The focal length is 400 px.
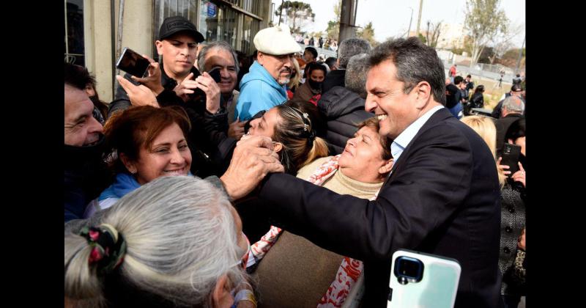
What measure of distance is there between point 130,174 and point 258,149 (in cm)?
64

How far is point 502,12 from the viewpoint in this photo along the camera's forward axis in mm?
47062

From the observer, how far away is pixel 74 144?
4.96 feet

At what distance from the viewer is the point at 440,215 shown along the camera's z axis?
4.44 feet

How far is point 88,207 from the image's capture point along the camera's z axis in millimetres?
1624

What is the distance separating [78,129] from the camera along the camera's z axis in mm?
1560

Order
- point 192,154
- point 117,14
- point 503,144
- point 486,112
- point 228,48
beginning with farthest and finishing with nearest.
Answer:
point 486,112 > point 117,14 > point 228,48 > point 503,144 > point 192,154

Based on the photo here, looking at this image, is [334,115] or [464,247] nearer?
[464,247]

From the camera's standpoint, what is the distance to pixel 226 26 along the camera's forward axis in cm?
1073

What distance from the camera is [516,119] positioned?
336 centimetres

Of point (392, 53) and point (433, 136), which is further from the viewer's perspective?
point (392, 53)

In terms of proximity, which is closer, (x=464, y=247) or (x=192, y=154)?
(x=464, y=247)

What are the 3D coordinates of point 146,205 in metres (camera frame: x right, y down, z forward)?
(-0.40, 0.14, 1.08)

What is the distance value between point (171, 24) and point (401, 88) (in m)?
1.83

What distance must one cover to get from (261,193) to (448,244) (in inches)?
28.3

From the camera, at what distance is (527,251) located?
1.15 m

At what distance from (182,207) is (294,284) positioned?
117 cm

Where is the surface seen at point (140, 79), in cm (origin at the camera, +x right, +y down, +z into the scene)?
(-87, -42, 226)

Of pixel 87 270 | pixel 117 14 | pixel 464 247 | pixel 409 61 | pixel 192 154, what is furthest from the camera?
pixel 117 14

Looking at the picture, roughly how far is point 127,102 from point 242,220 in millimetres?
959

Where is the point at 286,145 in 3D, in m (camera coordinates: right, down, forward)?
(-0.04, -0.06, 2.61)

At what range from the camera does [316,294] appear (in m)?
2.05

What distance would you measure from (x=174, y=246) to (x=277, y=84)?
2.65 metres
